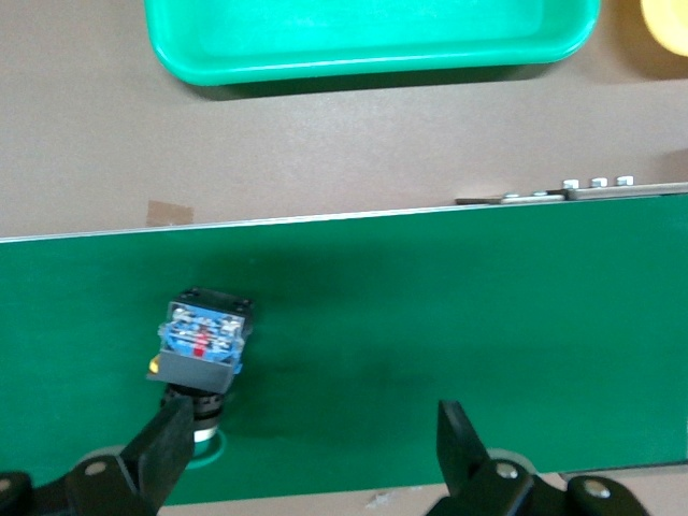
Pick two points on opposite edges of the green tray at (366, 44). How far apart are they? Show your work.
Actual span ≈ 24.4 cm
Edges: (151, 43), (584, 43)
Span in pixels = 584 - 151 = 433 px
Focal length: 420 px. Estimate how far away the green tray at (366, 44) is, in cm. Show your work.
Depth = focal length · actual span / span in pixels = 420 · 24.4 / 433 = 23.7 cm
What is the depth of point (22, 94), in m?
0.25
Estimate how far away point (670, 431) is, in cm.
22.9
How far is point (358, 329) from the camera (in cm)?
21.2
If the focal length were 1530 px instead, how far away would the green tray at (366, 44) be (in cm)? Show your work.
Depth = focal length · actual span / span in pixels = 1530 · 24.4 / 433 = 86.2 cm
